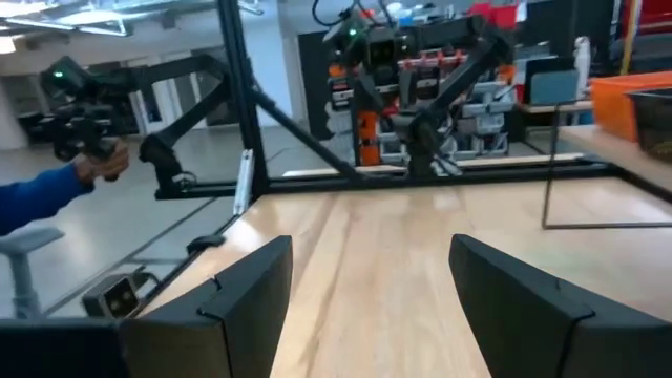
**How far left/right must the TCP travel to sit in line with the orange bin at pixel <612, 104>, in cm? Number only. Count left as positive.**
-28.2

**The orange bin at pixel <612, 104>: does the gripper go up or down in its camera picture to point straight at it?**
up

**How far should the end effector advance along its axis to be level with the orange bin at pixel <612, 104>, in cm? Number only.**
27.4

